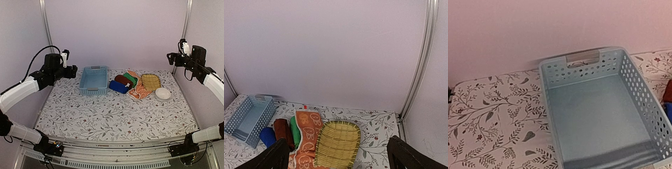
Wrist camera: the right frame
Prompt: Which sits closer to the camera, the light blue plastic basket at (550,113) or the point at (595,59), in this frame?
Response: The light blue plastic basket at (550,113)

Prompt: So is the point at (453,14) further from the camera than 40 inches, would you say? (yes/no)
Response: No

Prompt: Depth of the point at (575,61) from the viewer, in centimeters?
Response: 47.0 centimeters

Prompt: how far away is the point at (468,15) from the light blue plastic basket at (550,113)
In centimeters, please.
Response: 29.2 centimeters

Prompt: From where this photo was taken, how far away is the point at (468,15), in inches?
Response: 16.6 inches

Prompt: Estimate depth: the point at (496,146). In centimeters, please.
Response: 41.8 centimeters

